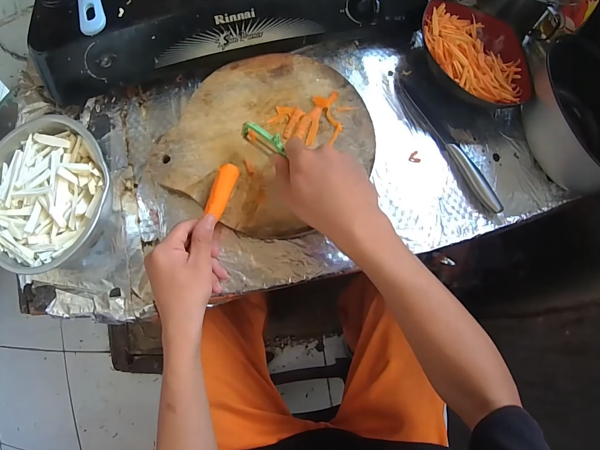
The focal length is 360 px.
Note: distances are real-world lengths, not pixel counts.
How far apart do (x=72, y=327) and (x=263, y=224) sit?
947 mm

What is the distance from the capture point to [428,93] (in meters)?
0.46

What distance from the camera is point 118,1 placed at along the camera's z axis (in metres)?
0.34

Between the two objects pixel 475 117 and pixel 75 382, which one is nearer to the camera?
pixel 475 117

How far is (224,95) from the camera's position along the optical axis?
0.42m

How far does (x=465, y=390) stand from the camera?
0.27m

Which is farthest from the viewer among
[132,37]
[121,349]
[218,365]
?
[121,349]

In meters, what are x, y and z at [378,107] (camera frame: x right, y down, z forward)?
(0.107, -0.154, 0.449)

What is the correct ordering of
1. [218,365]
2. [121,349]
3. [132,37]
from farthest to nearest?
1. [121,349]
2. [218,365]
3. [132,37]

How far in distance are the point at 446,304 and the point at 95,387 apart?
3.518 feet

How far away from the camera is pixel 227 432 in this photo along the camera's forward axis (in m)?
0.38

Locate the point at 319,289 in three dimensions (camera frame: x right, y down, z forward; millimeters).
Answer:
(56, 181, 986)

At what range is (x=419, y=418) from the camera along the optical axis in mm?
393

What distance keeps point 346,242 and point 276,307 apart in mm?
693

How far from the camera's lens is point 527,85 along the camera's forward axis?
41.5cm

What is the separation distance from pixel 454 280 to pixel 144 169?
0.69 metres

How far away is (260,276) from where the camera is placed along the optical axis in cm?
39.9

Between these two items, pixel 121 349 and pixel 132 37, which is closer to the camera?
pixel 132 37

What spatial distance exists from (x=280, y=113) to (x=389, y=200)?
0.17 metres

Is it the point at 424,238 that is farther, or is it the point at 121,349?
the point at 121,349

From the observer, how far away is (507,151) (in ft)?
1.48

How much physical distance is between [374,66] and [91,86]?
396 mm

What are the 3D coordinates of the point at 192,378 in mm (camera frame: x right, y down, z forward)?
(-105, 160, 329)
